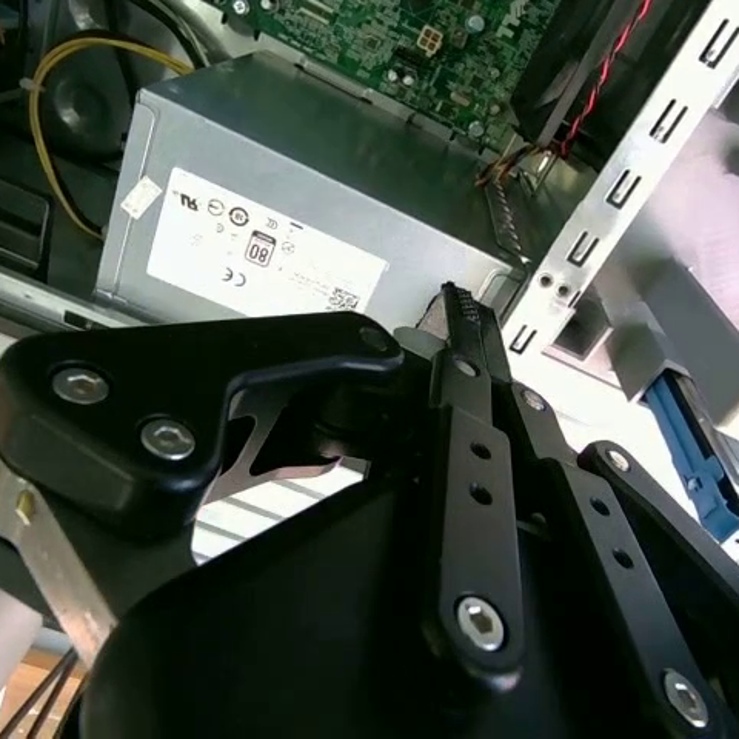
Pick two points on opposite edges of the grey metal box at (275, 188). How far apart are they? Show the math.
Actual size ≈ 14.4 cm
Edges: (119, 184), (482, 195)
Size in the image = sqrt((482 - 119)^2 + (195 - 184)^2) = 363 px
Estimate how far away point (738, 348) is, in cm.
27.8
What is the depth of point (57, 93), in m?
0.327
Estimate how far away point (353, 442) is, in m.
0.110
